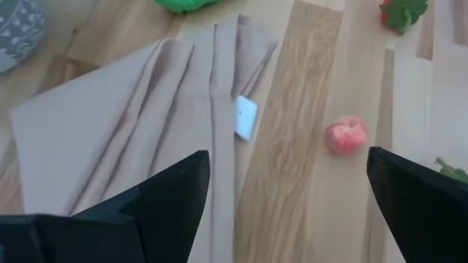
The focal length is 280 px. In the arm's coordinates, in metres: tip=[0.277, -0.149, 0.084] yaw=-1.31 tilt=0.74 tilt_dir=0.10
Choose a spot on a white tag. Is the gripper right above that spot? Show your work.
White tag: at (245, 106)
Where the gripper would land: (258, 187)
Error right in the picture ≈ -0.012 m
Error up in the picture ≈ 0.057 m
Picture right, in the arm's axes = (cos(yaw), sin(yaw)) = (cos(-1.31), sin(-1.31)) = (0.258, -0.966)
Picture up, in the arm's axes = (-sin(yaw), cos(yaw)) = (0.966, 0.258)
Move = error right × picture right + error up × picture up = -0.012 × (0.258, -0.966) + 0.057 × (0.966, 0.258) = (0.052, 0.026) m
Target = tip + move = (0.277, -0.149) + (0.052, 0.026) = (0.329, -0.123) m
Distance to move = √(0.052² + 0.026²) = 0.058 m
Lined up (within 0.02 m)? 0.058 ≥ 0.02, so no
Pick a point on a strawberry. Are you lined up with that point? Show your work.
Strawberry: at (403, 7)
Where the gripper would land: (258, 187)
Error right in the picture ≈ 0.118 m
Error up in the picture ≈ 0.145 m
Picture right, in the arm's axes = (cos(yaw), sin(yaw)) = (cos(-1.31), sin(-1.31)) = (0.258, -0.966)
Picture up, in the arm's axes = (-sin(yaw), cos(yaw)) = (0.966, 0.258)
Move = error right × picture right + error up × picture up = 0.118 × (0.258, -0.966) + 0.145 × (0.966, 0.258) = (0.171, -0.077) m
Target = tip + move = (0.277, -0.149) + (0.171, -0.077) = (0.448, -0.226) m
Distance to move = √(0.171² + (-0.077)²) = 0.188 m
Lined up (within 0.02 m)? 0.188 ≥ 0.02, so no
